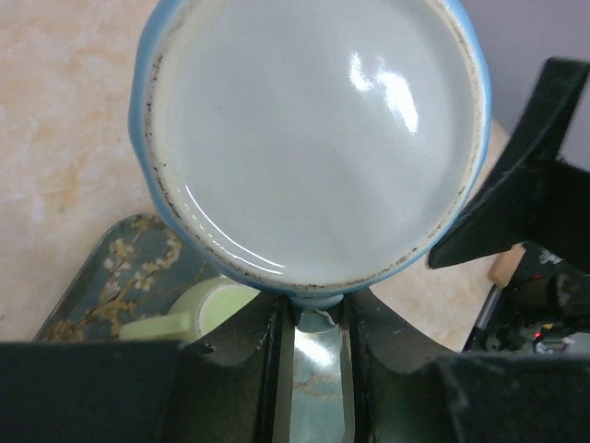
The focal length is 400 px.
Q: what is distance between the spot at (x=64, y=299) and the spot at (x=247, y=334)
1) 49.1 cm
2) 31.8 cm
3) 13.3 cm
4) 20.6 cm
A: 2) 31.8 cm
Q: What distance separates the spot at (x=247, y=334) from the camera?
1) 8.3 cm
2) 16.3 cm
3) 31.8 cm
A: 1) 8.3 cm
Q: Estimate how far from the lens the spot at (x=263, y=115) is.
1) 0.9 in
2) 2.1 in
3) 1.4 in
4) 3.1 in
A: 4) 3.1 in
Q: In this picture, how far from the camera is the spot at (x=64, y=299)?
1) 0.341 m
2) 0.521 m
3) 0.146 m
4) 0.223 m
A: 1) 0.341 m
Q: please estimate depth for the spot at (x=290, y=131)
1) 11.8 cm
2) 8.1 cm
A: 2) 8.1 cm
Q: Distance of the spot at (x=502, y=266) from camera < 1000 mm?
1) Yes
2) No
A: 1) Yes
